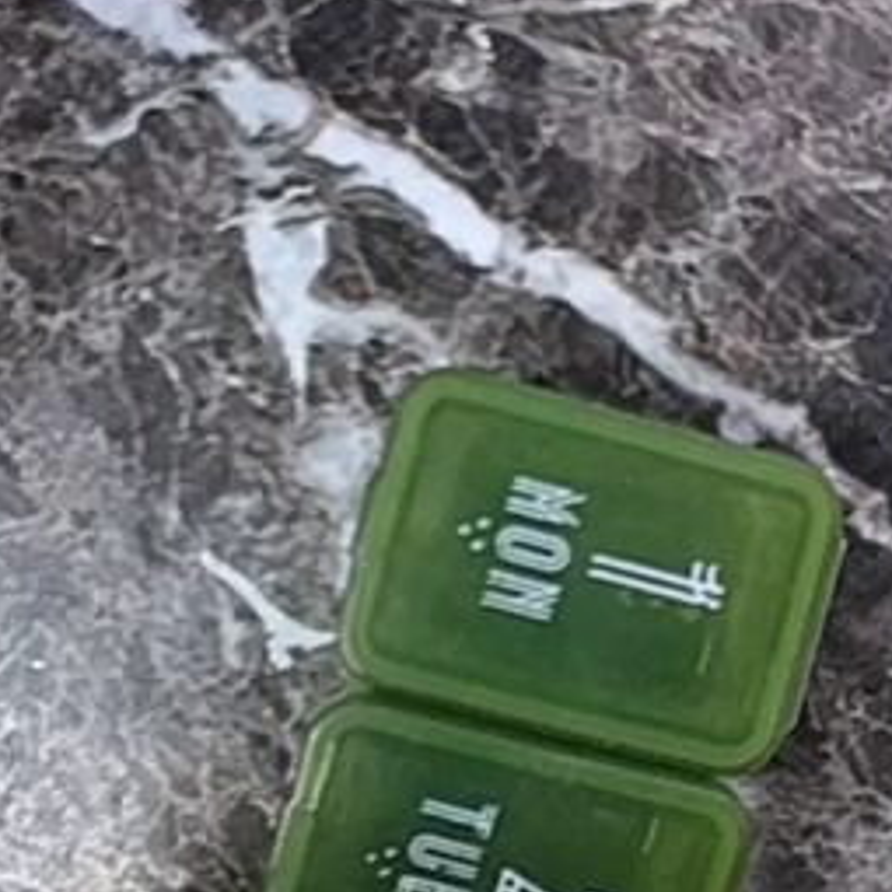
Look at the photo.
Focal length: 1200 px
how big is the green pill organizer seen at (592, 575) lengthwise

approximately 40 mm

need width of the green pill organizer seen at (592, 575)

approximately 28 mm

